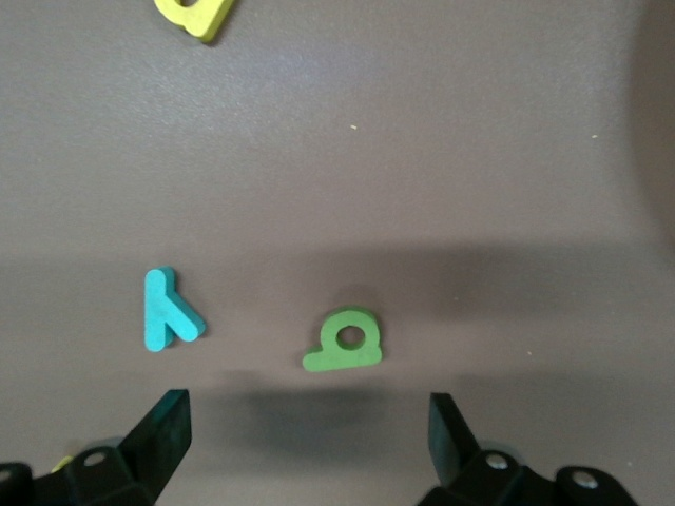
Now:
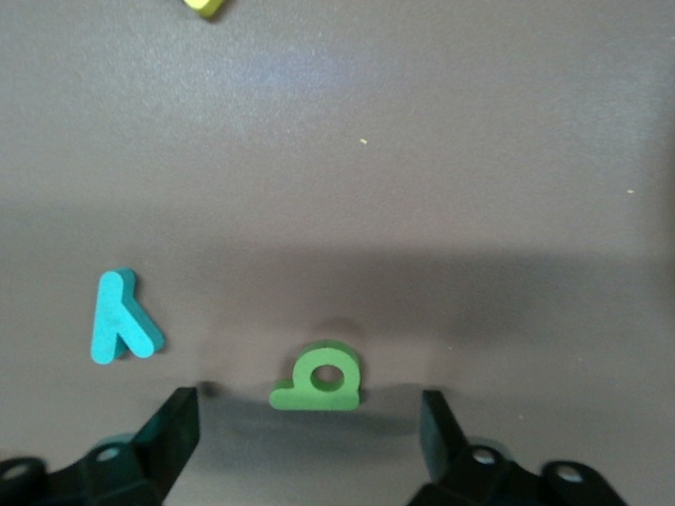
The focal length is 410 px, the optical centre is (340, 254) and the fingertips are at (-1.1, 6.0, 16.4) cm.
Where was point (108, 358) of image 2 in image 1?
[160, 346]
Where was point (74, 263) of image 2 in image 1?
[121, 267]
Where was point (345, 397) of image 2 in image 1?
[369, 353]
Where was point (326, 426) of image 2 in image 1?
[355, 386]
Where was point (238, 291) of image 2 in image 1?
[264, 273]
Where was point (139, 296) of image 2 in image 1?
[180, 289]
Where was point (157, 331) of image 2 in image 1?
[198, 317]
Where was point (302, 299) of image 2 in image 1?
[320, 273]
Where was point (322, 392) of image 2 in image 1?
[348, 350]
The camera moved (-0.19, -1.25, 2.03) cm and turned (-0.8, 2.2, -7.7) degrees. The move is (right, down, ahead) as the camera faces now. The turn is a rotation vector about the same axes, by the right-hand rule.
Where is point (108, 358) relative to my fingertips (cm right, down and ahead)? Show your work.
Same point in image 1: (160, 346)
Lens distortion: small
Corrected for the turn = (160, 346) rotated by (0.8, -2.2, 7.7) degrees = (131, 315)
Shift in y = 315 - 358 = -43 px
Pixels from centre = 315 - 254 = 61 px
Depth = (focal length × move down - pixels from centre × move ahead) / shift = (410 × (-1.25) - 61 × 2.03) / (-43) = (-512.5 - 123.83) / (-43) = -636.33 / (-43) = 14.8 cm
Right of the camera = (x - centre x) × depth / focal length = (108 - 340) × 14.8 / 410 = -8.4 cm
Down from the camera = (y - centre y) × depth / focal length = (358 - 254) × 14.8 / 410 = 3.8 cm
From the fingertips = (right, down, depth) - fingertips = (-8.4, 3.8, 14.8) - (-1.1, 6.0, 16.4) = (-7.3, -2.2, -1.6) cm
Between the fingers? no
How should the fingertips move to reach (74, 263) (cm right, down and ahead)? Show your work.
Same point in image 1: (121, 267)
Lens distortion: small
Corrected for the turn = (121, 267) rotated by (0.8, -2.2, 7.7) degrees = (101, 230)
Shift in y = 230 - 263 = -33 px
Pixels from centre = 230 - 254 = -24 px
Depth = (focal length × move down - pixels from centre × move ahead) / shift = (410 × (-1.25) - (-24) × 2.03) / (-33) = (-512.5 - (-48.72)) / (-33) = -463.78 / (-33) = 14.1 cm
Right of the camera = (x - centre x) × depth / focal length = (74 - 340) × 14.1 / 410 = -9.1 cm
Down from the camera = (y - centre y) × depth / focal length = (263 - 254) × 14.1 / 410 = 0.3 cm
From the fingertips = (right, down, depth) - fingertips = (-9.1, 0.3, 14.1) - (-1.1, 6.0, 16.4) = (-8.0, -5.7, -2.3) cm
Between the fingers? no
